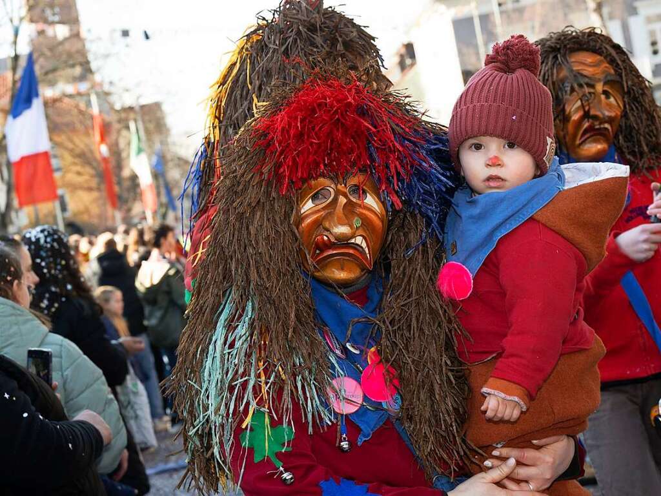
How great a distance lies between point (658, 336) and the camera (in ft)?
10.1

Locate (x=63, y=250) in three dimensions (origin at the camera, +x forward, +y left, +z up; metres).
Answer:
(4.88, 1.59, -0.02)

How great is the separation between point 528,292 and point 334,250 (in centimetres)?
49

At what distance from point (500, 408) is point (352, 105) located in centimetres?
82

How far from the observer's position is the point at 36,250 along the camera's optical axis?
15.8 ft

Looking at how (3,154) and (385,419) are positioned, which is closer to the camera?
(385,419)

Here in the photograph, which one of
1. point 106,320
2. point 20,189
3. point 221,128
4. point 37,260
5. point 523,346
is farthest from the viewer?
point 20,189

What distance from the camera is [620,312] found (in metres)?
3.15

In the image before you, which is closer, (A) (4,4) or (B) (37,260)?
(B) (37,260)

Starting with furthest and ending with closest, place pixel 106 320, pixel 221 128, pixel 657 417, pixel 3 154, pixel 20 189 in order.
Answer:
pixel 3 154
pixel 20 189
pixel 106 320
pixel 657 417
pixel 221 128

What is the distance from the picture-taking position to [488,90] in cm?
225

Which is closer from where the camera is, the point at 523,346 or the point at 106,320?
the point at 523,346

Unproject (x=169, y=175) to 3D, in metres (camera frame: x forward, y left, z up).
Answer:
(35.22, 6.93, 3.13)

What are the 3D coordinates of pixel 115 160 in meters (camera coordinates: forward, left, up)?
(34.50, 9.05, 3.69)

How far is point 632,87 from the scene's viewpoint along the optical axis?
3326 mm

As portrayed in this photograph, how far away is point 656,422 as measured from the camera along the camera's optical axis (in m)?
2.92

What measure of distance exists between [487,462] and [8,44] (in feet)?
44.8

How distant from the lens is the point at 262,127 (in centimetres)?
203

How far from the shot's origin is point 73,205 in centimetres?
4994

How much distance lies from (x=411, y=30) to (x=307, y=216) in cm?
1400

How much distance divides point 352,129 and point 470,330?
61 cm

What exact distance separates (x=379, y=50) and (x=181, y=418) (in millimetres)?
1224

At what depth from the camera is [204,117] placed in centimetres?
254
